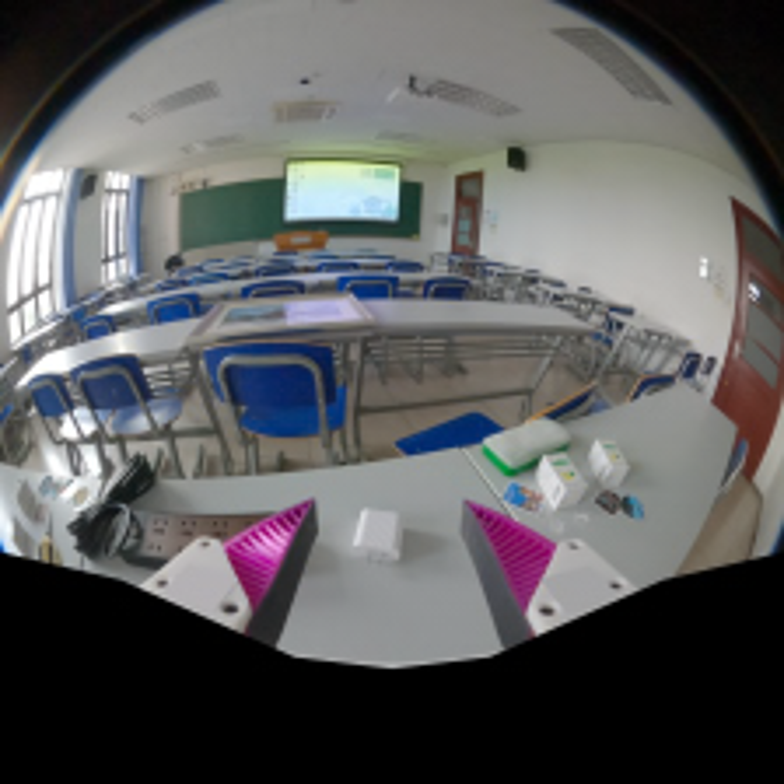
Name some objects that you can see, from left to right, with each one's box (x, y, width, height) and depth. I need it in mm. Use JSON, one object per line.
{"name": "power strip", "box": [119, 511, 157, 59], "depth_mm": 238}
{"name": "blue chair", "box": [147, 290, 63, 36], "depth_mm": 1473}
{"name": "green chalkboard", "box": [178, 178, 246, 74], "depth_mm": 5035}
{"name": "blue chair", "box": [203, 343, 143, 129], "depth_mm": 806}
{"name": "blue chair", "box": [242, 280, 62, 18], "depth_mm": 1512}
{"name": "projector screen", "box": [284, 161, 115, 63], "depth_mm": 5396}
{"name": "blue chair", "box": [336, 273, 63, 25], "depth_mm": 1756}
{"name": "small white box", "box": [354, 508, 48, 52], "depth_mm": 300}
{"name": "blue chair", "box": [424, 276, 48, 25], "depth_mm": 1939}
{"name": "black wall speaker", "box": [508, 147, 17, 25], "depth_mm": 3633}
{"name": "small white box", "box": [536, 452, 52, 56], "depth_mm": 345}
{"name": "small white box", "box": [588, 441, 42, 45], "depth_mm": 385}

